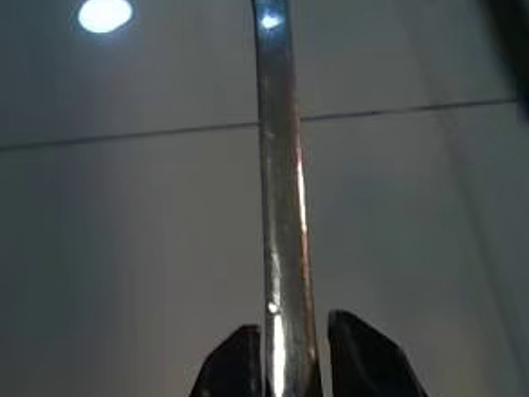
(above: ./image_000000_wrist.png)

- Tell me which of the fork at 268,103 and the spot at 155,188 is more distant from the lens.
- the spot at 155,188
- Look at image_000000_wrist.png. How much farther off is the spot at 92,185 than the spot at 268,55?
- 0.687 meters
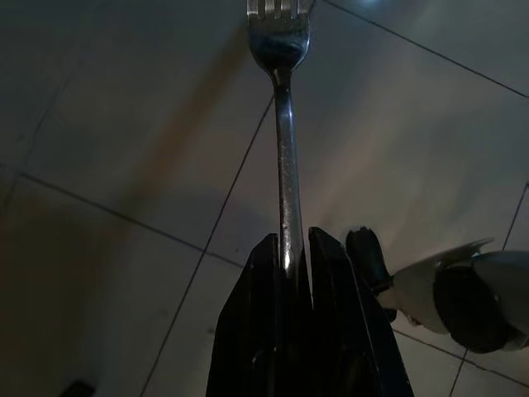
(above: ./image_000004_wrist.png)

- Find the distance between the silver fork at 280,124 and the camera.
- 0.120 meters
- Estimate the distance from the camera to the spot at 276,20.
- 0.136 meters
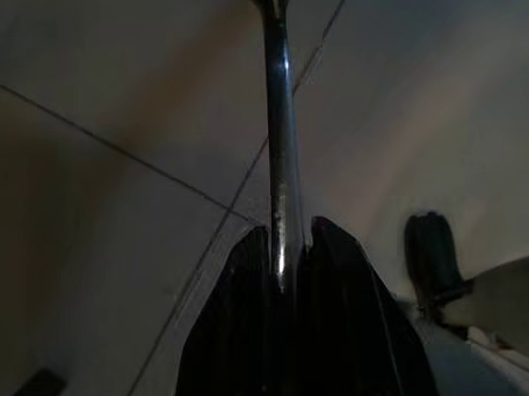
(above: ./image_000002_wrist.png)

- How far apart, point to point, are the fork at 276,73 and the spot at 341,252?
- 0.052 meters
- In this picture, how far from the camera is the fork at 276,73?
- 0.118 meters
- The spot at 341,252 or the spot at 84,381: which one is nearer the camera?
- the spot at 341,252
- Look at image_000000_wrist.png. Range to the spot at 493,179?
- 0.876 meters
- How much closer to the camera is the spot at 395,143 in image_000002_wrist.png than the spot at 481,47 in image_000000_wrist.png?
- 0.290 meters
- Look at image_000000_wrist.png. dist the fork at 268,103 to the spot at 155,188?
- 0.707 meters
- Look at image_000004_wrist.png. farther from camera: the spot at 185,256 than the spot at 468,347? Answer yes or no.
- yes
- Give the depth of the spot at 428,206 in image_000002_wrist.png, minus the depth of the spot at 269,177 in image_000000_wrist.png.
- 0.568 meters
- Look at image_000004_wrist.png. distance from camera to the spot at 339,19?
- 0.657 meters
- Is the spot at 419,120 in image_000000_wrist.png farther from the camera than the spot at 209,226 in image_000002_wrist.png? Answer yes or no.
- yes
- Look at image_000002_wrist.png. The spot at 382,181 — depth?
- 0.667 meters
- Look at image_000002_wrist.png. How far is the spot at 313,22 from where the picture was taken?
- 0.645 meters
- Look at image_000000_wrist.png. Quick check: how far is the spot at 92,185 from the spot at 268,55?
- 0.713 meters
